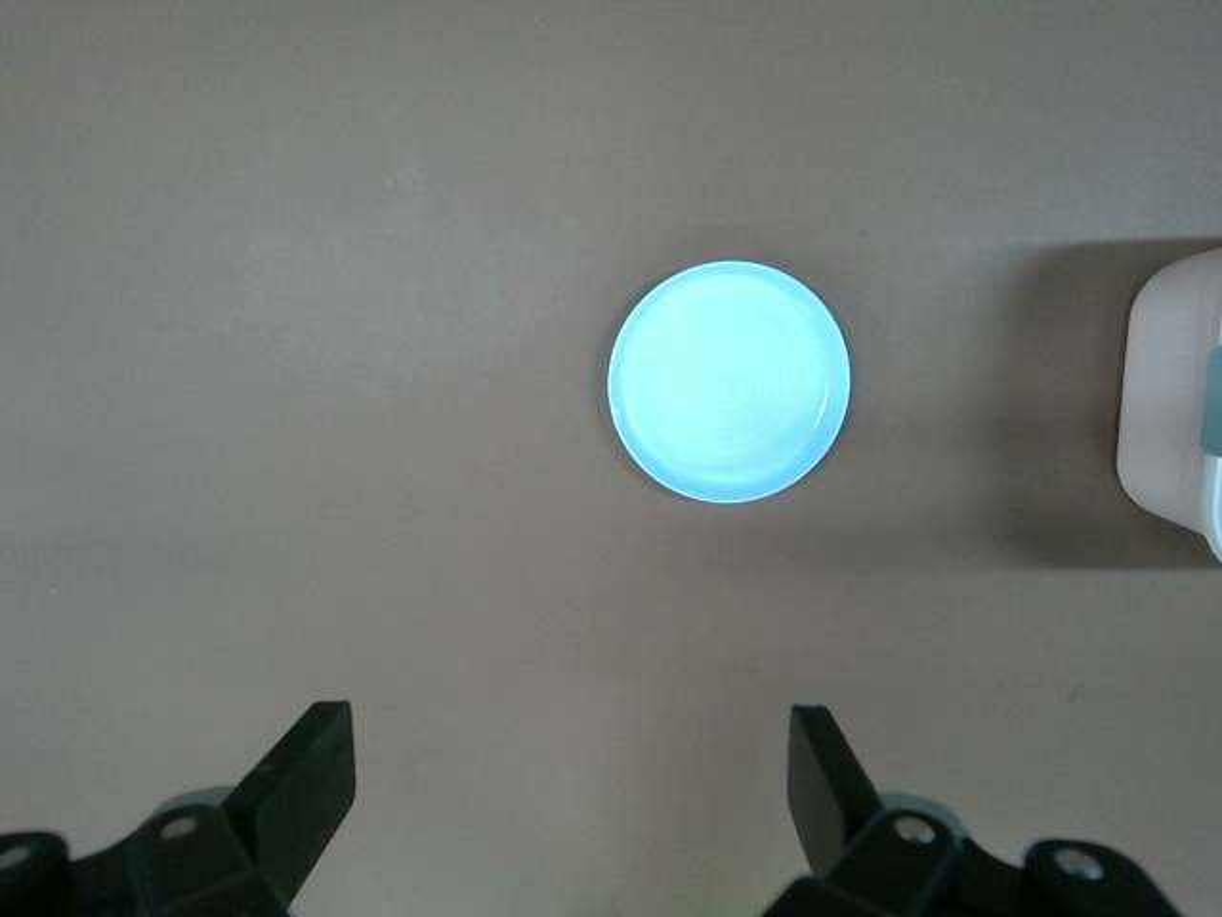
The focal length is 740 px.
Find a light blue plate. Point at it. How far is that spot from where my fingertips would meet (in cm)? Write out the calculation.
Where the fingertips would meet: at (570, 746), depth ≈ 16.4 cm
Light blue plate: at (728, 381), depth ≈ 58.1 cm
Ahead = object depth - fingertip depth = 58.1 - 16.4 = 41.7 cm
Right of the fingertips ≈ 9.8 cm
Down from the fingertips ≈ -12.9 cm
Total distance = sqrt(ahead^2 + right^2 + down^2) = sqrt(41.7^2 + 9.8^2 + (-12.9)^2) = 44.7 cm
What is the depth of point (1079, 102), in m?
0.541
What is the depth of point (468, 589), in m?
0.624
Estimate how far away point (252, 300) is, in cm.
59.2
